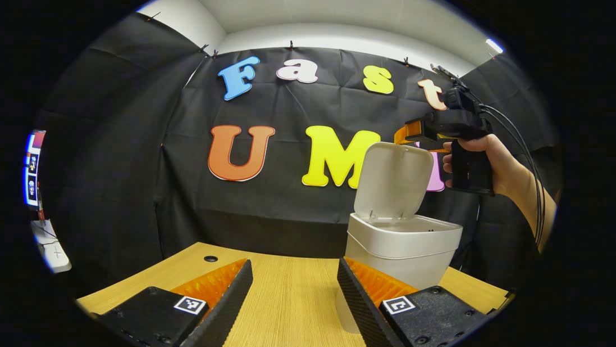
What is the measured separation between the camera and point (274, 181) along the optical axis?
750 millimetres

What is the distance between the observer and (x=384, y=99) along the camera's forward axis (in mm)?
859

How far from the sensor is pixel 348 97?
2.779ft

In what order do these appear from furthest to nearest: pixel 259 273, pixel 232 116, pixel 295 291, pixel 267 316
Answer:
pixel 232 116 > pixel 259 273 > pixel 295 291 > pixel 267 316

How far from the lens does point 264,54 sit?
0.838 m

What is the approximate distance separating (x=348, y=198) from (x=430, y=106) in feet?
2.703

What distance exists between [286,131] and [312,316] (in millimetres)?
798

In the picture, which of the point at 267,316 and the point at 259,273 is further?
the point at 259,273

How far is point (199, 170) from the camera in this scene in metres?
0.705

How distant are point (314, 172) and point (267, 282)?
521 millimetres

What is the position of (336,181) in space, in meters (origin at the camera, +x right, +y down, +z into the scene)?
(0.122, 0.041, 0.771)

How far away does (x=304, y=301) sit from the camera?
35.0 centimetres

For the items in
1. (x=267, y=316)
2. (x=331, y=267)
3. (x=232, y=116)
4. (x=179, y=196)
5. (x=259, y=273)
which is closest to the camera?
(x=267, y=316)

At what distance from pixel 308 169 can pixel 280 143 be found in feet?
0.593

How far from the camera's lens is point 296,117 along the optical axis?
0.816m

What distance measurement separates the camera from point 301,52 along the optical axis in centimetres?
85.6

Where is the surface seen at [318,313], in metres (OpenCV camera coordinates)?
(0.030, 0.369, 0.297)

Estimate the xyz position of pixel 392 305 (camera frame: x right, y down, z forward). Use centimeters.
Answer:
(4.4, 7.3, 5.8)

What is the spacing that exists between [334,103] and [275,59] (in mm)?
484

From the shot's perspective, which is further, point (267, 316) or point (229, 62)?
point (229, 62)

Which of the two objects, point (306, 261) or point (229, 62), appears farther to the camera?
point (229, 62)

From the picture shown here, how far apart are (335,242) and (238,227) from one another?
0.418 metres

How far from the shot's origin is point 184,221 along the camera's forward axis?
0.661 metres
